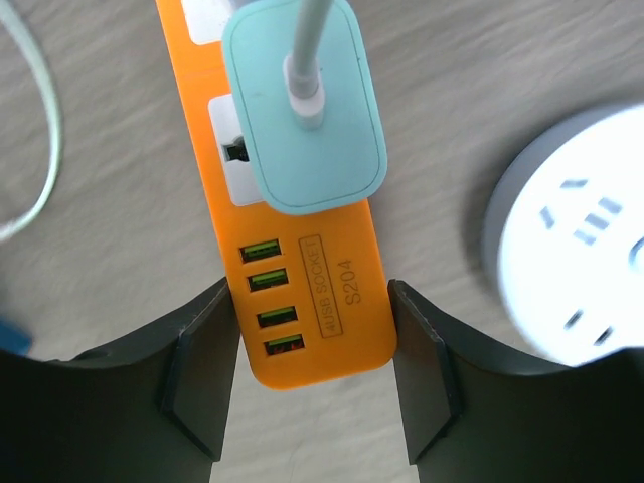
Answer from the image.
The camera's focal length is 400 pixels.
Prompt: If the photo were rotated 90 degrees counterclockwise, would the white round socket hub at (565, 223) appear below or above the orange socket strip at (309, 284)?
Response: above

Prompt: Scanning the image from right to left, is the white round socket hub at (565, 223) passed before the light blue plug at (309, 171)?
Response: yes

